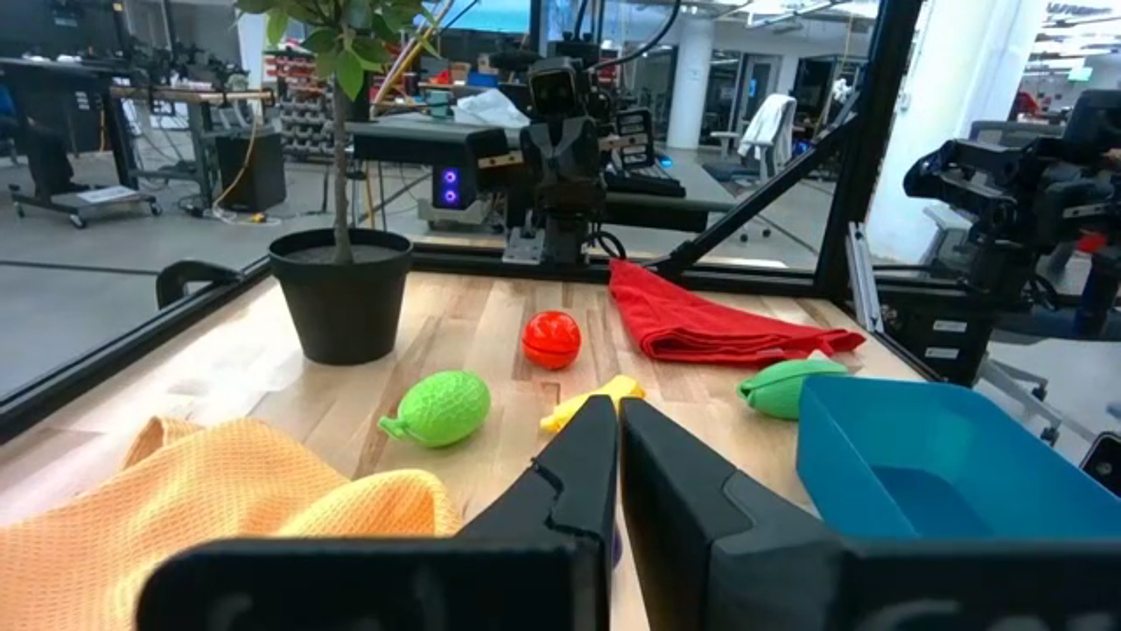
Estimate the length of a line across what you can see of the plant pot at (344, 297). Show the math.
Real size ≈ 9.7 cm
Opposite edges: (284, 296), (401, 296)
Apparent size = 401 − 284 = 117 px
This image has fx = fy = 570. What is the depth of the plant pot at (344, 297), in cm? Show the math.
Distance = focal length × real size ÷ apparent size = 570 × 9.7 ÷ 117 = 47.3 cm
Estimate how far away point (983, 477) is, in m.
0.372
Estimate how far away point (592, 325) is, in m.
0.625
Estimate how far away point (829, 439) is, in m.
0.357
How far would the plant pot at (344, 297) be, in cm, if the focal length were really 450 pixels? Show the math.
Distance = focal length × real size ÷ apparent size = 450 × 9.7 ÷ 117 = 37.3 cm
